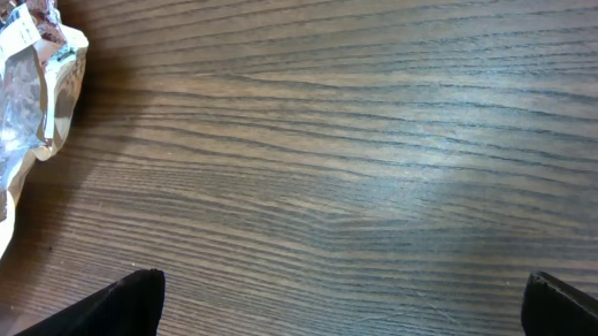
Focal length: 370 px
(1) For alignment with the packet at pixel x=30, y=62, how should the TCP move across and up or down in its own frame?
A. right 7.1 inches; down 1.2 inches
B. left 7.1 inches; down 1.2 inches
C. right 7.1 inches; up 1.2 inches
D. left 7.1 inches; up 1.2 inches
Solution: D.
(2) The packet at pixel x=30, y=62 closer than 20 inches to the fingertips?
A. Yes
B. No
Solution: A.
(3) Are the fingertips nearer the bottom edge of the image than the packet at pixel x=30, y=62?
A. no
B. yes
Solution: B.
